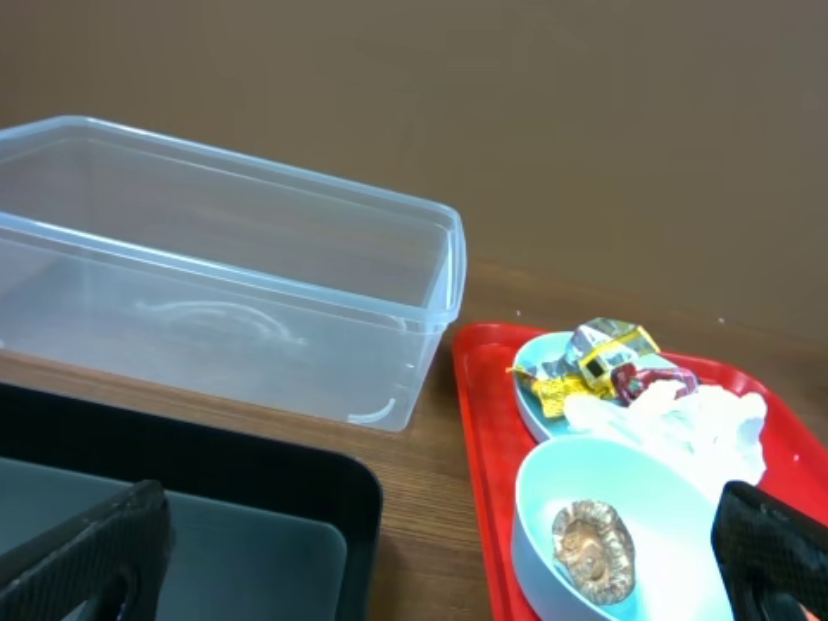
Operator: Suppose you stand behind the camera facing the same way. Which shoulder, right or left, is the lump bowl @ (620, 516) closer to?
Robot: Right
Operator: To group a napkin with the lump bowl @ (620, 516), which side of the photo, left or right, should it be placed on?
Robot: Right
